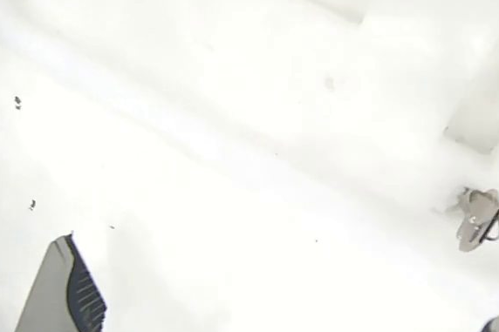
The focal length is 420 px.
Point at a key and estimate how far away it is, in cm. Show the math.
Pixel: (477, 209)
Edges: (477, 189), (483, 242)
Apparent size = sqrt((483 - 477)^2 + (242 - 189)^2) = 53 px
Actual size ≈ 2.1 cm
Distance = focal length * actual size / apparent size = 420 * 2.1 / 53 = 16.6 cm
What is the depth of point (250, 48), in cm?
17.0
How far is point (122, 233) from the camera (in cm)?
29.4
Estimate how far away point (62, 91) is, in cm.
25.8
